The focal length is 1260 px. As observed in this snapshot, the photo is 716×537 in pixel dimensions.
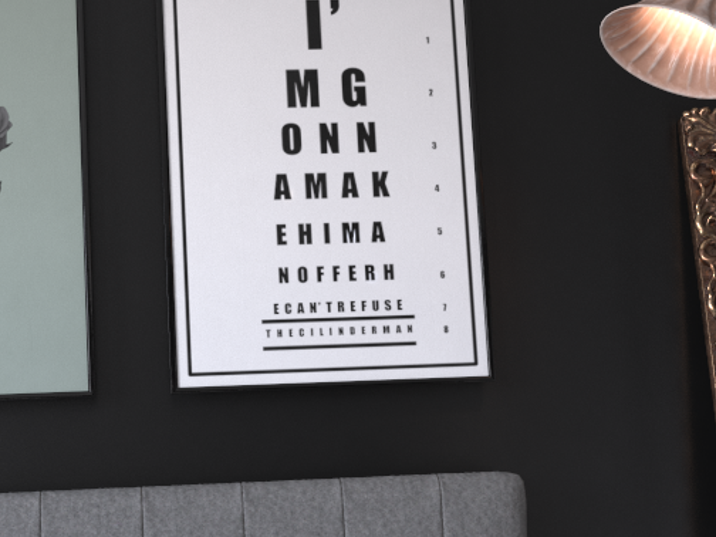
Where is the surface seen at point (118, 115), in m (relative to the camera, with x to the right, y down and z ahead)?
(-0.59, -0.38, 3.12)

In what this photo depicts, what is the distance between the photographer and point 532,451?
3144mm

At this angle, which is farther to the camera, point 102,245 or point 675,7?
point 102,245

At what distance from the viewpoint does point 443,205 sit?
3.17 metres

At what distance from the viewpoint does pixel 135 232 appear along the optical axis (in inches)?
121

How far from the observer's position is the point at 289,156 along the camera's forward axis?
3120 millimetres

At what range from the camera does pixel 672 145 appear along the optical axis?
11.0 feet

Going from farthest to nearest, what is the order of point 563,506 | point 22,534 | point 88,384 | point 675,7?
point 563,506
point 88,384
point 22,534
point 675,7

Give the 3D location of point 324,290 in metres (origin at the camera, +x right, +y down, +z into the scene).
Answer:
(-0.08, 0.05, 3.07)

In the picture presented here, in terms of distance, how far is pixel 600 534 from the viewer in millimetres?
3136

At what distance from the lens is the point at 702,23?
2.76 m

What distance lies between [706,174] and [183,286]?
1352mm

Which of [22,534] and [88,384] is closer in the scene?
[22,534]

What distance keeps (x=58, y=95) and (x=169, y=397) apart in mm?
783

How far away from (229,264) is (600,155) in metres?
1.00

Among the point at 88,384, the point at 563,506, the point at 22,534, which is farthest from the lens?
the point at 563,506

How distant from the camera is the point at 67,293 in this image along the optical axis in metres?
2.96

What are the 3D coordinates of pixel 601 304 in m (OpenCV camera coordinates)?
(0.61, 0.09, 3.24)

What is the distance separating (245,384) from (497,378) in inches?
25.0

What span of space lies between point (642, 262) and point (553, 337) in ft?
1.00

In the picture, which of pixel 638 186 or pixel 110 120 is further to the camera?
pixel 638 186

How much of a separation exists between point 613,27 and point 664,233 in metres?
0.77

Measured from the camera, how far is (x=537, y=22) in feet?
11.0
